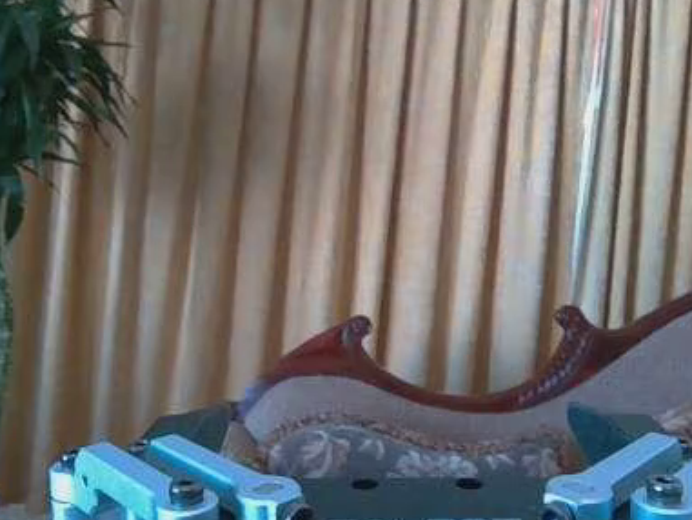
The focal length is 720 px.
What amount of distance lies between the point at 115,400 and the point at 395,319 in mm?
998

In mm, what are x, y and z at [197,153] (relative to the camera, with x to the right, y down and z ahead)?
(-511, -366, 2469)

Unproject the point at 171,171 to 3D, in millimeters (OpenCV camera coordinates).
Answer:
(-598, -303, 2471)

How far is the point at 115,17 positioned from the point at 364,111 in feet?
2.980

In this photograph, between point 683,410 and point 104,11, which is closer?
point 683,410

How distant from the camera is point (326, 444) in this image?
1617 millimetres

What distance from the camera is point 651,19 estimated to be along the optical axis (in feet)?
7.953

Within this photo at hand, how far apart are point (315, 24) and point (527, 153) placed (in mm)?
849

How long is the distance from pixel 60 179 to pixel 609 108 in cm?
189.1

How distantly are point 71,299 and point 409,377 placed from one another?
3.883 feet

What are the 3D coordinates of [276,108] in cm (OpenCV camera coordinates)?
(-23.6, -52.1, 245.8)

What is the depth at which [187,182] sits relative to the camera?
8.113 feet

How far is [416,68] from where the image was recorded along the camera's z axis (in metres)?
2.430

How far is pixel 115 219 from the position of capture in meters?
2.470

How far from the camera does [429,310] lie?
242.8cm

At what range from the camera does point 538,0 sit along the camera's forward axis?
2.409 m

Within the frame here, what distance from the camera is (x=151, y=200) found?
8.115 ft

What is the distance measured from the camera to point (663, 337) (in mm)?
1874

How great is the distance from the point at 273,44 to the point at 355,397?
4.213ft

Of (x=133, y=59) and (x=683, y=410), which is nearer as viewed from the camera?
(x=683, y=410)
